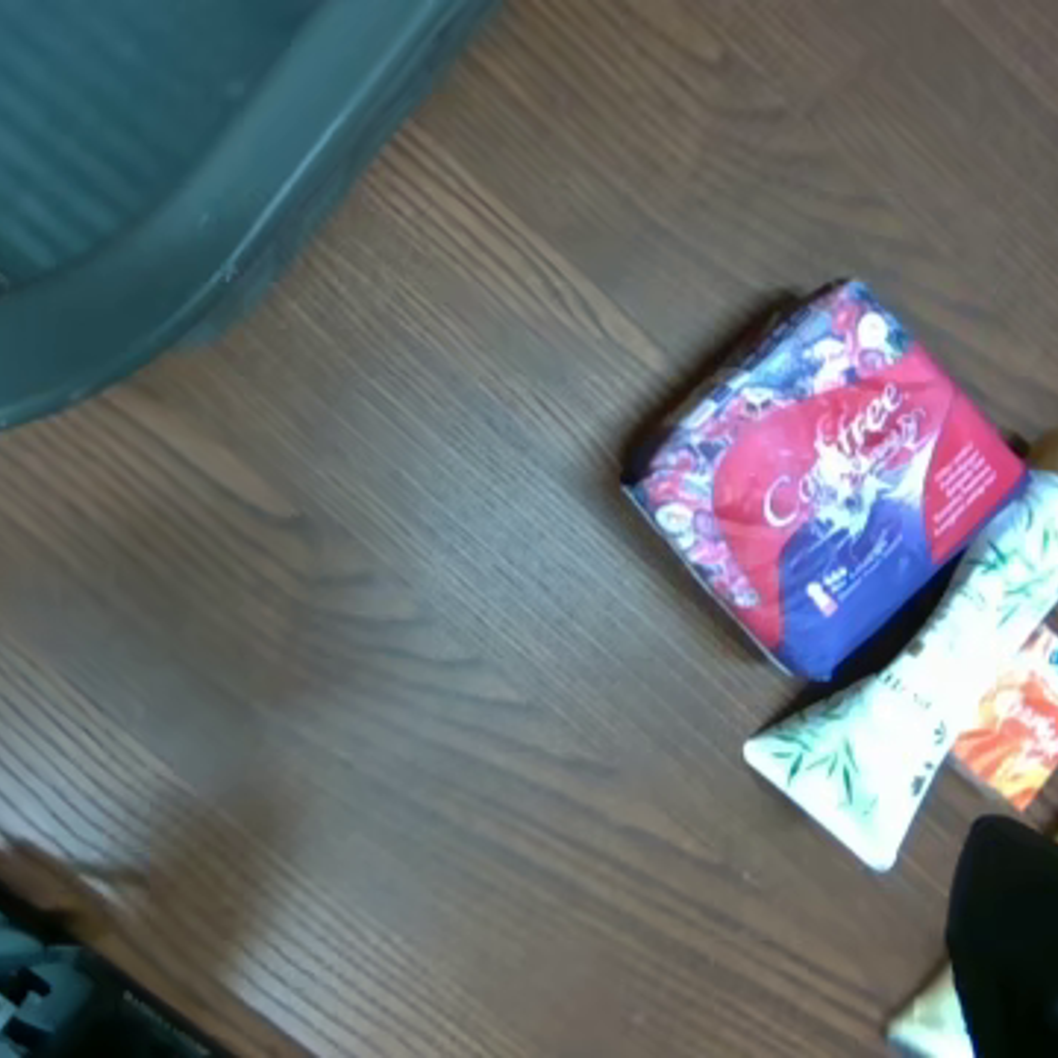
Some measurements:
**Question:** Which edge of the photo, left or right, is the packet seen at (827, 474) nearer to?
[a] left [b] right
**Answer:** [b]

**Question:** Panning which way, left or right, would be a mistake if you want the tube centred in the shot?
[a] left [b] right
**Answer:** [a]

